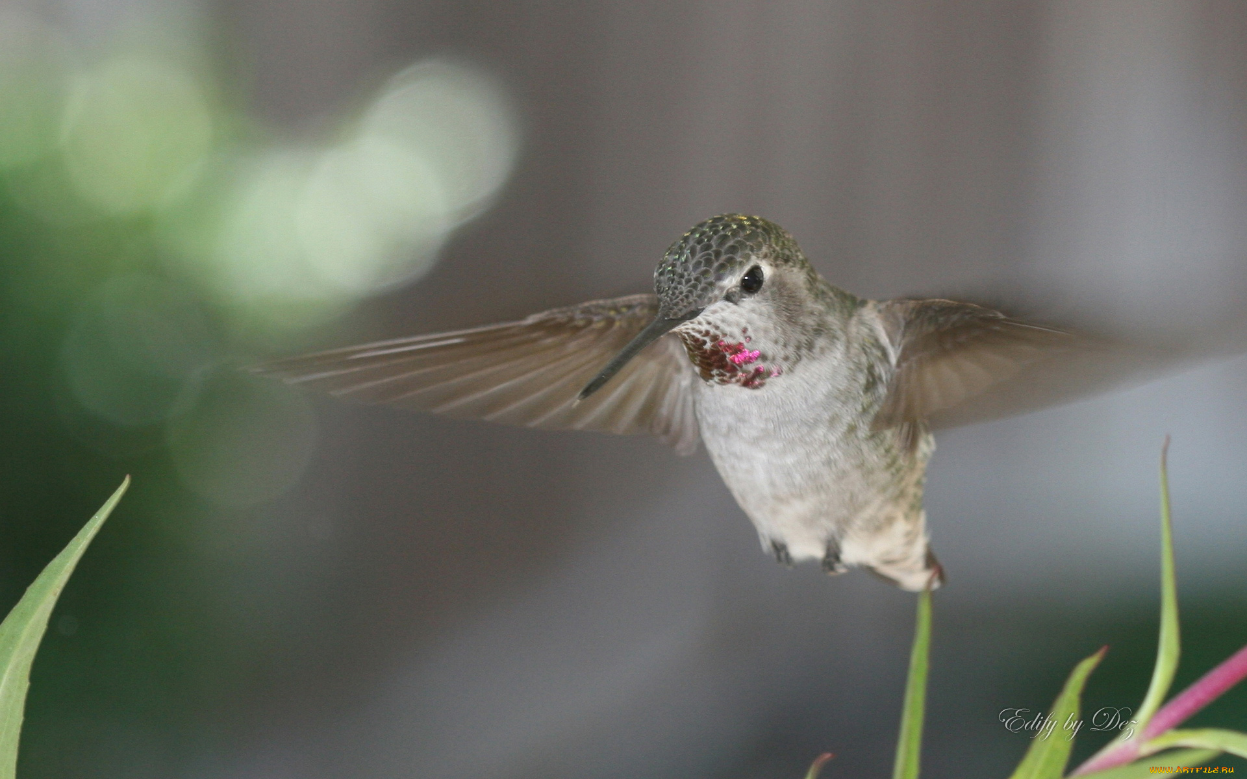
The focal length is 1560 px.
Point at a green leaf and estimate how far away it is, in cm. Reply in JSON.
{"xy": [1165, 633], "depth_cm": 16.7}
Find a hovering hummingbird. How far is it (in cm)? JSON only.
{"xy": [742, 383], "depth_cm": 18.4}
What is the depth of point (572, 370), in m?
0.213
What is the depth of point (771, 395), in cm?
18.6
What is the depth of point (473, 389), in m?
0.207
